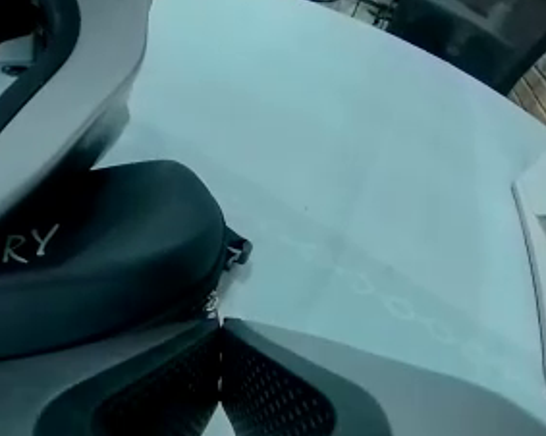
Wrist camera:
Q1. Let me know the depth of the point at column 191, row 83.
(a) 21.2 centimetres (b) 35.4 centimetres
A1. (a) 21.2 centimetres

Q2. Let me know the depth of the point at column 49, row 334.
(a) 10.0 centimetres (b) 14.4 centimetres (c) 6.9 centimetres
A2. (c) 6.9 centimetres

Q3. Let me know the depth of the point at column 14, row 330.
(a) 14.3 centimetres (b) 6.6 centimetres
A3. (b) 6.6 centimetres

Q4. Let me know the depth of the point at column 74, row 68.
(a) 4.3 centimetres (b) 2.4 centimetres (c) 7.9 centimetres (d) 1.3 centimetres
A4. (c) 7.9 centimetres

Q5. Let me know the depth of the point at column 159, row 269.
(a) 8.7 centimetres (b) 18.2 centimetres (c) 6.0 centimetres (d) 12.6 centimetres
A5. (a) 8.7 centimetres

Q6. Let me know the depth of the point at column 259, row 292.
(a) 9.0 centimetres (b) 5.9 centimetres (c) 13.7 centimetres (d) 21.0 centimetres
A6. (c) 13.7 centimetres

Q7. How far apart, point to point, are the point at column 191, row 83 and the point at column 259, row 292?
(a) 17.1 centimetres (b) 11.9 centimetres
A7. (a) 17.1 centimetres

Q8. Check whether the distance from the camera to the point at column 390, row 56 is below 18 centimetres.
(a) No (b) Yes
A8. (a) No

